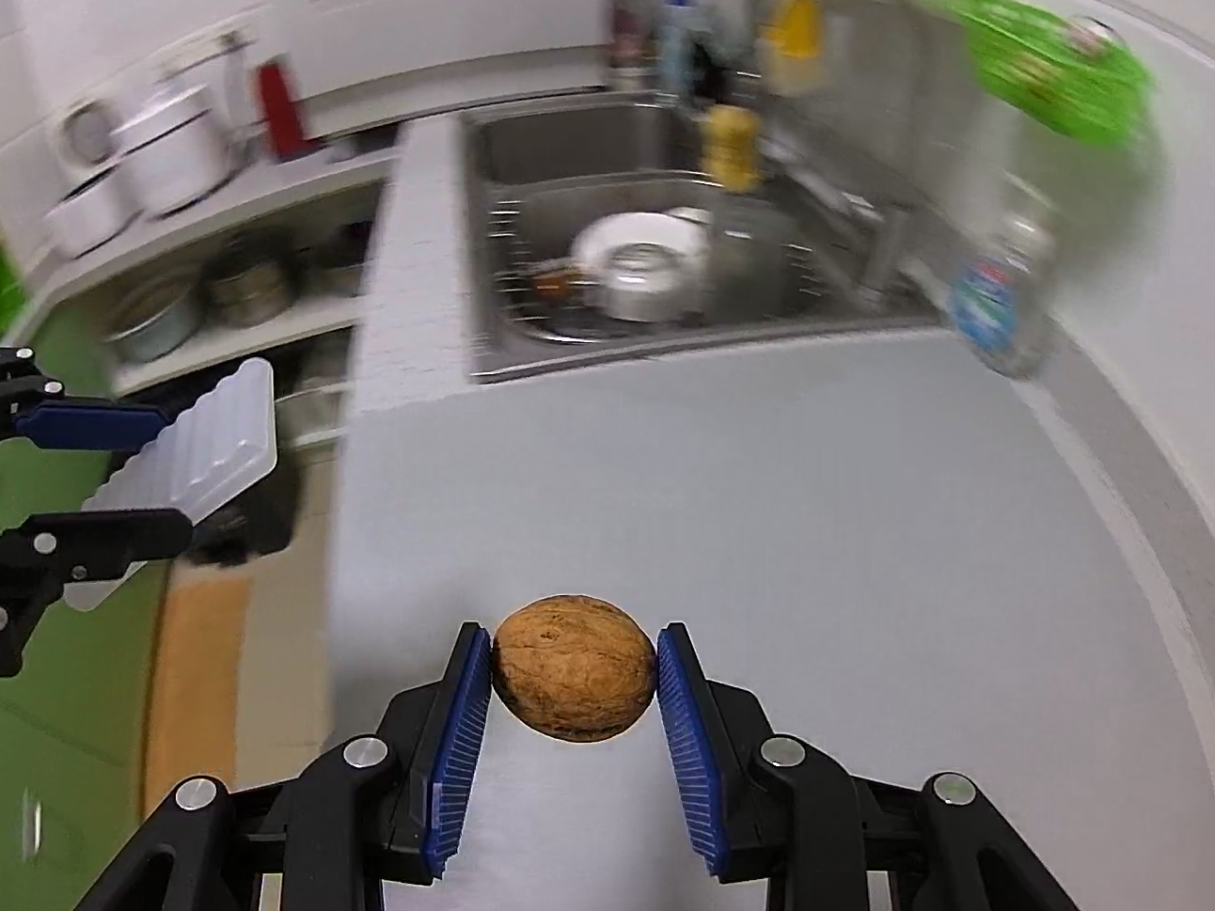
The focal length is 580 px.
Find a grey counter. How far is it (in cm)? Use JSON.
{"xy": [757, 475], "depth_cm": 32.2}
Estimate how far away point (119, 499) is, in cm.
16.1
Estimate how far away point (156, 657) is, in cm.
114.9
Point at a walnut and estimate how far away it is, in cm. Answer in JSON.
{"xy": [575, 679], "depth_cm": 10.9}
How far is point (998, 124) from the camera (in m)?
0.309
